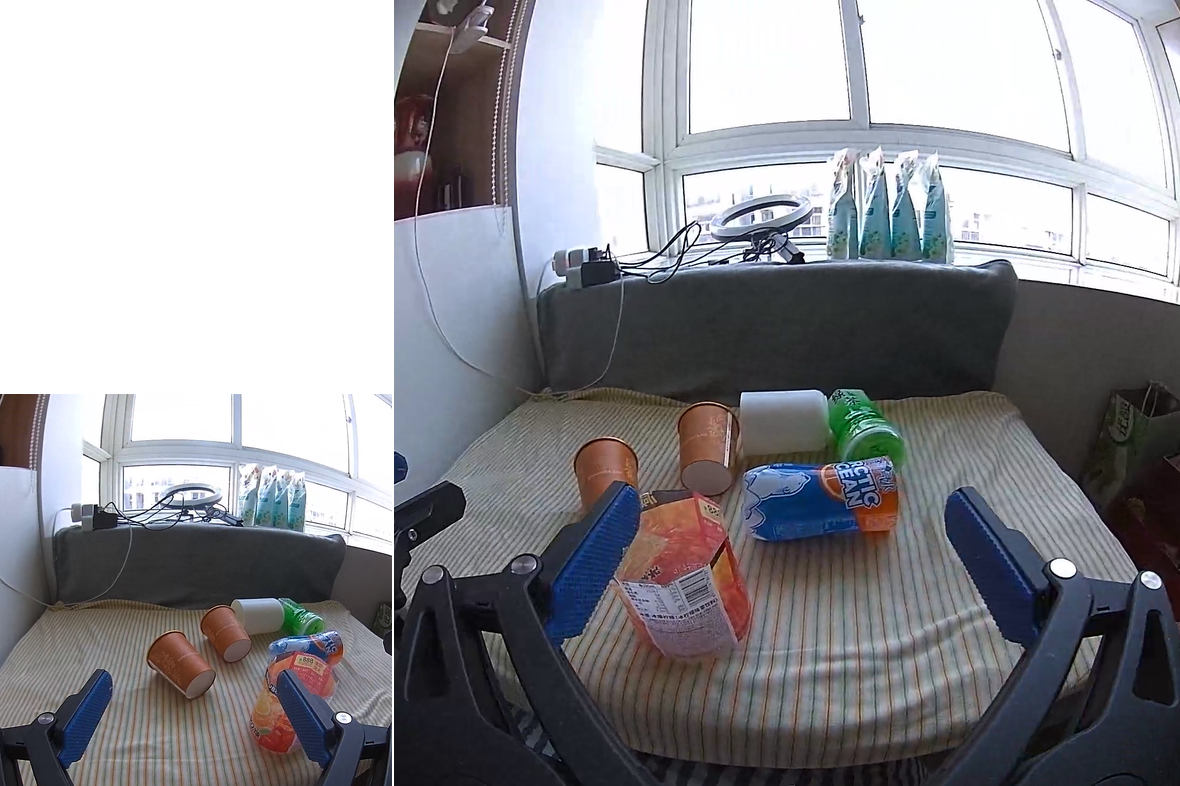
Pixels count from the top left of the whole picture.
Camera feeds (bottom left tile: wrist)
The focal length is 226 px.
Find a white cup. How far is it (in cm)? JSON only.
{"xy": [259, 615], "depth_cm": 41.8}
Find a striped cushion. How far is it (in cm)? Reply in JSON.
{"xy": [140, 747], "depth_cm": 21.9}
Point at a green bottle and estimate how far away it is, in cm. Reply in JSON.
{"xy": [301, 619], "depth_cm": 40.1}
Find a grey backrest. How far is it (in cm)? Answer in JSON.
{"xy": [199, 567], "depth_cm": 56.4}
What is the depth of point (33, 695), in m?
0.264
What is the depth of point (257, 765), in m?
0.200
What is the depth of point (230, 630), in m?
0.367
